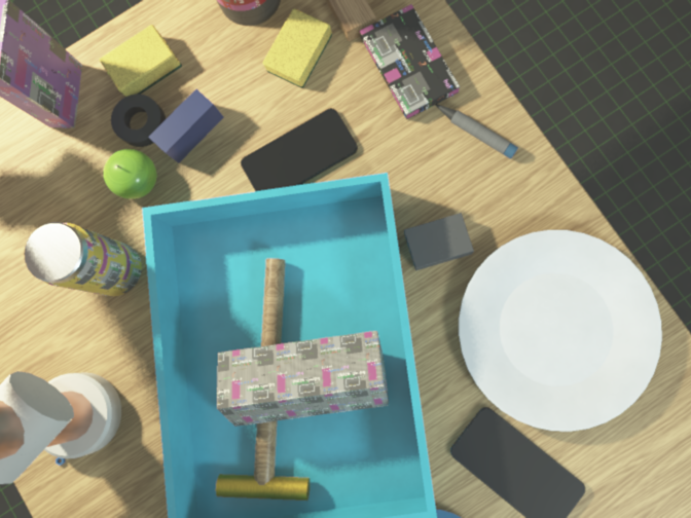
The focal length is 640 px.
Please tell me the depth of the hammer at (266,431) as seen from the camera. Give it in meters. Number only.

0.781

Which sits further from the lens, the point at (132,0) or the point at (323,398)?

point at (132,0)

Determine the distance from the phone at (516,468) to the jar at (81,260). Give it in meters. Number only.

0.555

